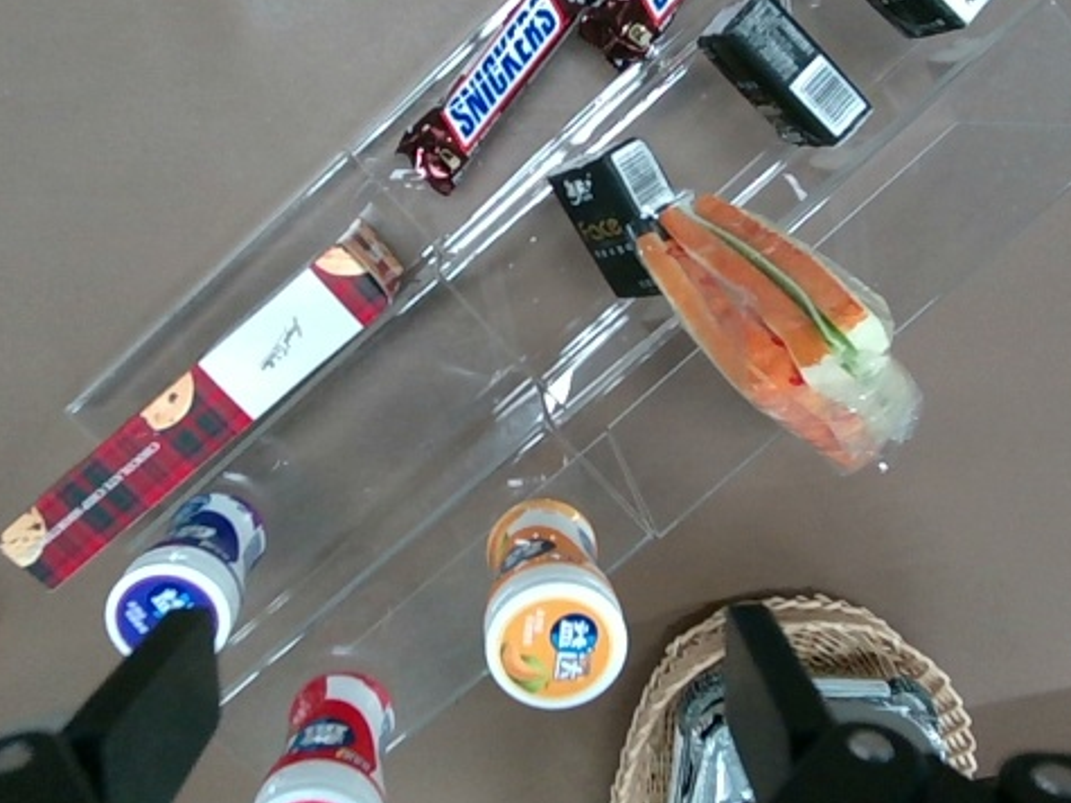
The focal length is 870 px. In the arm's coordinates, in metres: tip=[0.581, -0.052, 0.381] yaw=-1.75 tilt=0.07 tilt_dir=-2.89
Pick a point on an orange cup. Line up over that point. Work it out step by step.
Orange cup: at (560, 621)
Going straight down, the gripper lands at: (501, 281)
Error right in the image ≈ 0.022 m
Error up in the image ≈ -0.095 m
Image right, in the arm's axes = (cos(yaw), sin(yaw)) = (cos(-1.75), sin(-1.75)) = (-0.178, -0.984)
Image up, in the arm's axes = (-sin(yaw), cos(yaw)) = (0.984, -0.178)
Move = error right × image right + error up × image up = 0.022 × (-0.178, -0.984) + (-0.095) × (0.984, -0.178) = (-0.097, -0.005) m
Goal = tip + move = (0.581, -0.052) + (-0.097, -0.005) = (0.484, -0.057) m
Length of the move = √((-0.097)² + (-0.005)²) = 0.097 m
Lined up already (within 0.02 m)? 0.097 ≥ 0.02, so no
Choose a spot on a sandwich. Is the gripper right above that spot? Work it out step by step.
Sandwich: at (783, 337)
Going straight down, the gripper lands at: (501, 281)
Error right in the image ≈ 0.101 m
Error up in the image ≈ 0.015 m, after correcting for the viewing angle (in raw pixels, the point is below the landing spot)
Image right, in the arm's axes = (cos(yaw), sin(yaw)) = (cos(-1.75), sin(-1.75)) = (-0.178, -0.984)
Image up, in the arm's axes = (-sin(yaw), cos(yaw)) = (0.984, -0.178)
Move = error right × image right + error up × image up = 0.101 × (-0.178, -0.984) + 0.015 × (0.984, -0.178) = (-0.003, -0.102) m
Goal = tip + move = (0.581, -0.052) + (-0.003, -0.102) = (0.578, -0.154) m
Length of the move = √((-0.003)² + (-0.102)²) = 0.102 m
Lined up (within 0.02 m)? 0.102 ≥ 0.02, so no
